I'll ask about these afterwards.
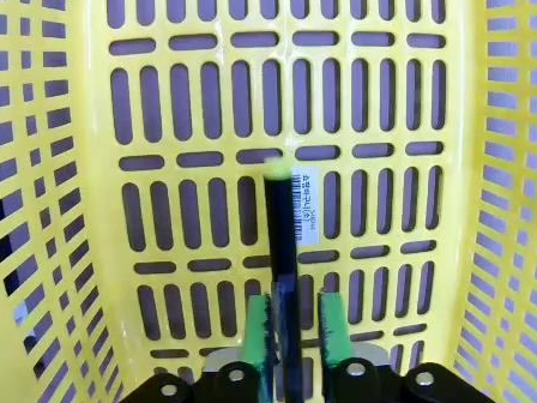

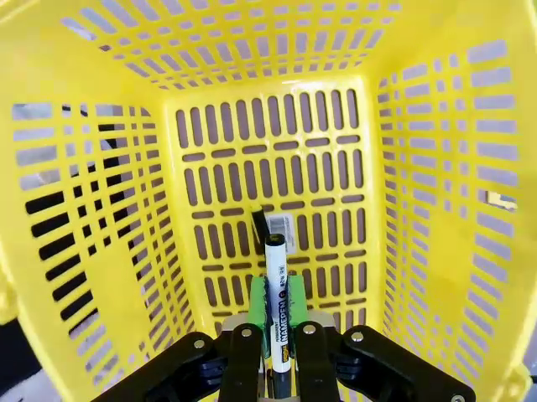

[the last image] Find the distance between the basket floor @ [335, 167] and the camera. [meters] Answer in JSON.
{"answer_m": 0.262}
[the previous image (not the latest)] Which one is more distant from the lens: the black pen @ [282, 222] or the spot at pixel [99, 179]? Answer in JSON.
{"answer": "spot at pixel [99, 179]"}
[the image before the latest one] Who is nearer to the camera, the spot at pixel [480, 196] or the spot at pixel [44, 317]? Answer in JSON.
{"answer": "spot at pixel [44, 317]"}
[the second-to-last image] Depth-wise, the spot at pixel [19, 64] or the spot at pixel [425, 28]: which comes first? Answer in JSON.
{"answer": "spot at pixel [19, 64]"}
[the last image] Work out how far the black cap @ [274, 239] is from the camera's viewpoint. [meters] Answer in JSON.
{"answer_m": 0.138}
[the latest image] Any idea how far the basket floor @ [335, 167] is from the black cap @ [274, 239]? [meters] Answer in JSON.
{"answer_m": 0.144}
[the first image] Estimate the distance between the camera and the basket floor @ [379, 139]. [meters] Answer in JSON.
{"answer_m": 0.202}
